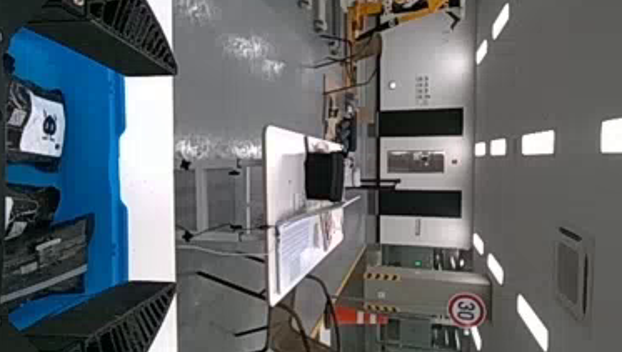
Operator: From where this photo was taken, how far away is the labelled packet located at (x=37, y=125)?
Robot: approx. 32.9 centimetres
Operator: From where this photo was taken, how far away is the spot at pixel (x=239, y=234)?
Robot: approx. 129.2 centimetres
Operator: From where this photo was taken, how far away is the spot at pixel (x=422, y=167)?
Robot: approx. 811.9 centimetres
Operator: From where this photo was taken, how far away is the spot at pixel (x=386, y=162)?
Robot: approx. 831.6 centimetres
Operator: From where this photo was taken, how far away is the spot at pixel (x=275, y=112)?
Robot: approx. 320.8 centimetres
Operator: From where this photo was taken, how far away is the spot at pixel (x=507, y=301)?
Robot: approx. 592.5 centimetres
